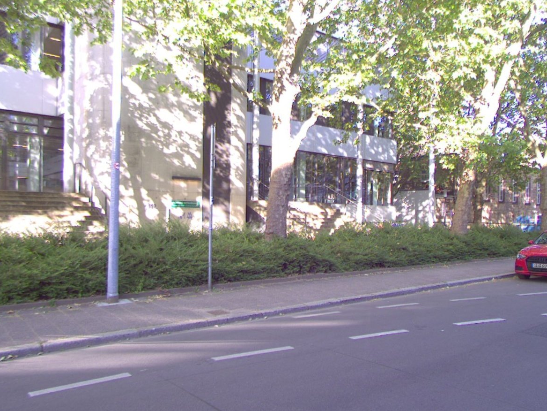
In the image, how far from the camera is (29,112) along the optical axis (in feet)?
63.0

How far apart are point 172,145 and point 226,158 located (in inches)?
98.1

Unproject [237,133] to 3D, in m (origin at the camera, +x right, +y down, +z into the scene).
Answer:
(-1.52, -2.94, 19.76)

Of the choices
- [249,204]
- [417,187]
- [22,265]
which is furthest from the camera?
[417,187]

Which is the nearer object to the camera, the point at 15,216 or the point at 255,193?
the point at 15,216

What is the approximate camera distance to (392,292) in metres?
10.0

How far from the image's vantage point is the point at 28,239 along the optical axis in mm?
8574

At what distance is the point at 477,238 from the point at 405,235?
11.6 feet

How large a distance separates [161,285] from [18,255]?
2471 mm

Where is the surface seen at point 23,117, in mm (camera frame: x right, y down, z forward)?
(-11189, -3800, 20907)

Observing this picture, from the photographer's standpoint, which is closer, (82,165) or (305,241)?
(305,241)

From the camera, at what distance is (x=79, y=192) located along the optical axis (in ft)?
53.5

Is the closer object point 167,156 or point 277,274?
point 277,274

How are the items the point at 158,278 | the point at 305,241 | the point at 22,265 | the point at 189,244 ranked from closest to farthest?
the point at 22,265 < the point at 158,278 < the point at 189,244 < the point at 305,241

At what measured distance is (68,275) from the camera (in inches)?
314

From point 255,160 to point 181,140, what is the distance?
14.5 feet

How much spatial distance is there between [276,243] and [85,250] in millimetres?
4292

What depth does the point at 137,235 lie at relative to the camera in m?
10.1

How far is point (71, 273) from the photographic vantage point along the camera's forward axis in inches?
316

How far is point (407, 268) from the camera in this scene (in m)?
13.6

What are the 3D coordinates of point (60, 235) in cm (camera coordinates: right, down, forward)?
(-425, 58, 928)

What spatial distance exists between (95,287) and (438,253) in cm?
1096

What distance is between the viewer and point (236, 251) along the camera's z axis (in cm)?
1041
